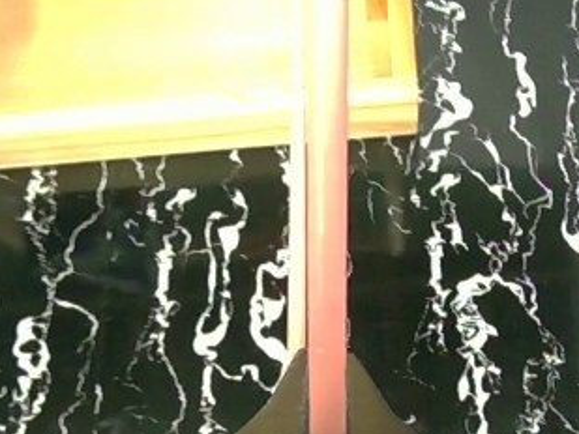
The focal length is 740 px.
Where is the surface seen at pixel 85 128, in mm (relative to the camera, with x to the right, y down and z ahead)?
(-139, -60, 517)

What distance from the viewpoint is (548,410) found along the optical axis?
17.68 inches

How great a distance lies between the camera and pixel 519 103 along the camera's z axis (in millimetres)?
526

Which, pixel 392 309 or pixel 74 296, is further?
pixel 74 296

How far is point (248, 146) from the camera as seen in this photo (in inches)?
21.51

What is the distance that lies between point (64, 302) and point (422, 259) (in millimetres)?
255

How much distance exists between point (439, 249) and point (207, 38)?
0.245 m

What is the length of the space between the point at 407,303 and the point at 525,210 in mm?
105

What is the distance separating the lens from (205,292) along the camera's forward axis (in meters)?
0.515

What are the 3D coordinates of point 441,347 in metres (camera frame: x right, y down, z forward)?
(0.100, 0.086, 0.474)

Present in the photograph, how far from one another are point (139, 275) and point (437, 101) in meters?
0.249

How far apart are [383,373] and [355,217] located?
0.111 m

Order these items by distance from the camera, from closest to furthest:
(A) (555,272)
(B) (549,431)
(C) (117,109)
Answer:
(B) (549,431) < (A) (555,272) < (C) (117,109)

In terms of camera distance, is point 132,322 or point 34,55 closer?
point 132,322

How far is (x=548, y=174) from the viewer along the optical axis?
50.4cm

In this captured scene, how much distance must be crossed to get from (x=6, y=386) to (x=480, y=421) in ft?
1.064

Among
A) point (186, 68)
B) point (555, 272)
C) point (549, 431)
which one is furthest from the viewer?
point (186, 68)

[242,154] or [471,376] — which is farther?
[242,154]

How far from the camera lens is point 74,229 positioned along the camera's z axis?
1.800 ft

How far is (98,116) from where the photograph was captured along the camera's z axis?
1.686 feet

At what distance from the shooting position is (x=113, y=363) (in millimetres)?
507

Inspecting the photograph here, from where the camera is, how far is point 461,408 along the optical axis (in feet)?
1.504

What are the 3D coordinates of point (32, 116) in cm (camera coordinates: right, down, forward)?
(-17.6, -6.8, 52.3)
